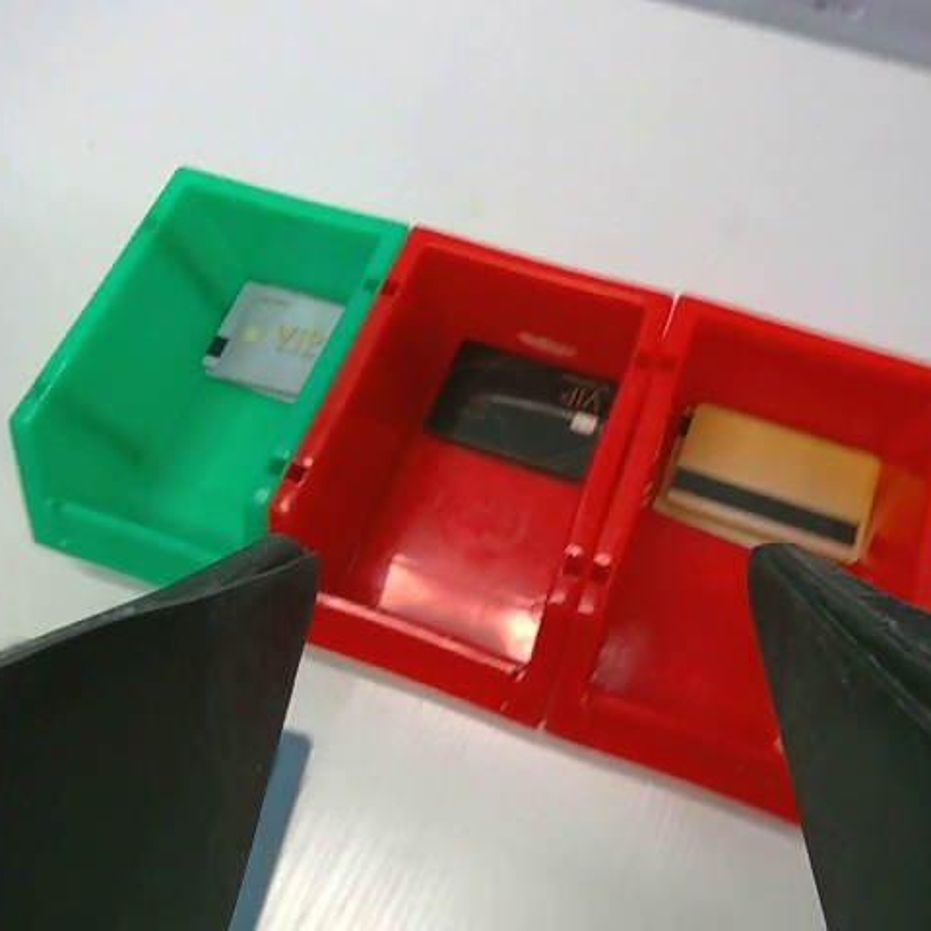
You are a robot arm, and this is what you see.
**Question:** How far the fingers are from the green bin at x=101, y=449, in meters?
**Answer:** Something like 0.279 m.

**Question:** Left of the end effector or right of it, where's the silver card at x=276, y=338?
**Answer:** The silver card at x=276, y=338? left.

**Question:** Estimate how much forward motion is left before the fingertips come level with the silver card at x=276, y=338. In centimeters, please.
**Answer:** 22.0 cm more.

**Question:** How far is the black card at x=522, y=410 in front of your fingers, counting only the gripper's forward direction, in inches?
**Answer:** Roughly 7.0 in.

